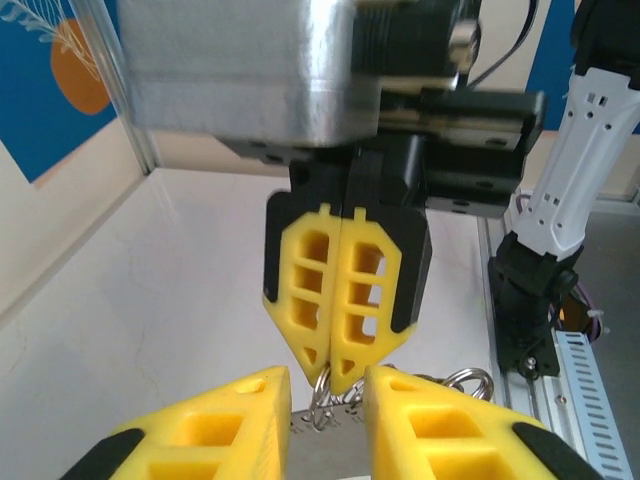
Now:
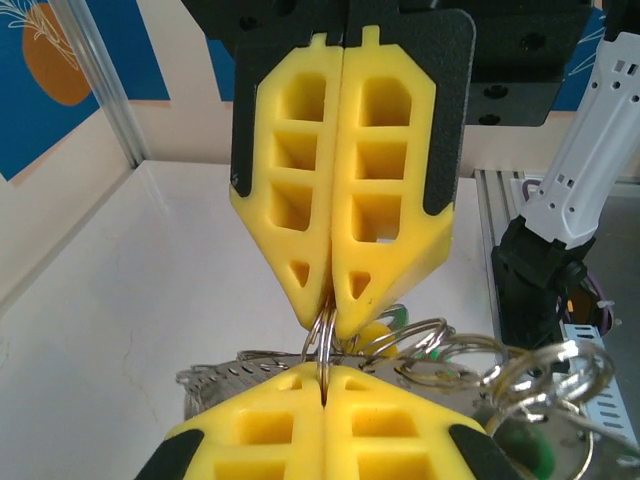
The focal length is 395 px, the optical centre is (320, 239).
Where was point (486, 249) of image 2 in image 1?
[483, 260]
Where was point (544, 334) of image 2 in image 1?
[537, 339]
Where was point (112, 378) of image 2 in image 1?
[124, 372]
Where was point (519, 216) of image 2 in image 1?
[511, 232]
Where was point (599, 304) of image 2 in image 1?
[589, 313]
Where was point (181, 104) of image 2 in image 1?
hidden
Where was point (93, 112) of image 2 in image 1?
[111, 120]
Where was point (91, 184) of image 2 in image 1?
[105, 189]
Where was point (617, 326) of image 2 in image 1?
[606, 334]
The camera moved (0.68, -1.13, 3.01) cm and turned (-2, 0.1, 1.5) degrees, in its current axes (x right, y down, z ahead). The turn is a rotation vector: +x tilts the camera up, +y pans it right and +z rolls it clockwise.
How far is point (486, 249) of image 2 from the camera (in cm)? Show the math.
Same point in image 1: (483, 260)
Lens distortion: small
With the camera's turn undone = (483, 260) rotated by (2, -0.1, -1.5) degrees = (482, 242)
Disparity in y = 242 − 249 = -7 px, too small to triangulate
Depth by eye ≈ 60.7 cm
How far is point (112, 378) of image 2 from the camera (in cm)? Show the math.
Same point in image 1: (124, 372)
Lens distortion: small
With the camera's turn undone = (124, 372) rotated by (2, -0.1, -1.5) degrees = (129, 362)
Disparity in x = 129 − 112 = 17 px
Pixels from centre = 129 − 320 = -191 px
Depth = (focal length × move right − pixels from centre × move ahead) / disparity = (395 × 0.68 − (-191) × 3.01) / 17 = (268.6 − (-574.91)) / 17 = 843.51 / 17 = 49.6 cm
